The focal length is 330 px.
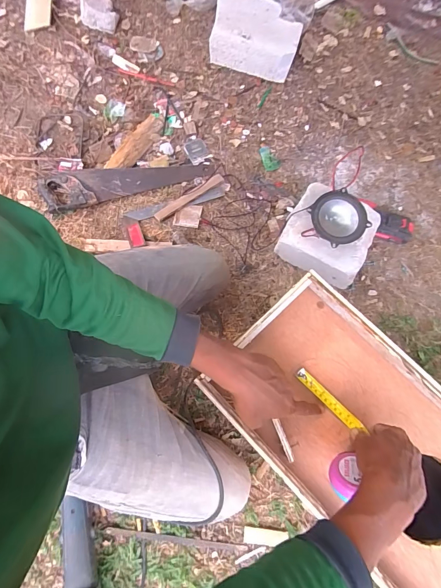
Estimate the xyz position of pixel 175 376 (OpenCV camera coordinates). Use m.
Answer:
(-0.116, 0.201, 0.793)

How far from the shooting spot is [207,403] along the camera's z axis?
78.4 cm

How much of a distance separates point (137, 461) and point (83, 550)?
298 millimetres

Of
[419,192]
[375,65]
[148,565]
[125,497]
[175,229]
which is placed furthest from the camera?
[375,65]

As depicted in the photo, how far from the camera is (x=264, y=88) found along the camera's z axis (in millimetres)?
1061

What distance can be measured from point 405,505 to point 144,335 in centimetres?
33.4

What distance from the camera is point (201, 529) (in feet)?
2.37

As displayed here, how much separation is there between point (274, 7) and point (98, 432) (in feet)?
4.11

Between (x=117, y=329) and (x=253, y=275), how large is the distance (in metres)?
0.55

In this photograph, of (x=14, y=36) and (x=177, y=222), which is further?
(x=14, y=36)

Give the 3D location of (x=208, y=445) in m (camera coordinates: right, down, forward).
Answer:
(-0.029, 0.299, 0.649)

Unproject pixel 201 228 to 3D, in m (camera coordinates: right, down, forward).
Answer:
(-0.060, -0.182, 0.899)

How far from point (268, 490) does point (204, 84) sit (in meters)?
1.17

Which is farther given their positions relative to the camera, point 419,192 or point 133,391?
point 419,192

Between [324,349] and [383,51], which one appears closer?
[324,349]

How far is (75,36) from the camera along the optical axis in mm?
1028

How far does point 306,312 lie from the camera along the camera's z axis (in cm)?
57.8

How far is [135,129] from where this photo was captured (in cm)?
98.4

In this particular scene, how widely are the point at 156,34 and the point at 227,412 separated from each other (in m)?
1.22

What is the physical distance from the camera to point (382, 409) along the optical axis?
0.54m

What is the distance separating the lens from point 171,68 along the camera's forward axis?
1058 mm

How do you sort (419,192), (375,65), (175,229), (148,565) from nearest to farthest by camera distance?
(148,565) → (175,229) → (419,192) → (375,65)

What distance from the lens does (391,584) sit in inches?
18.05
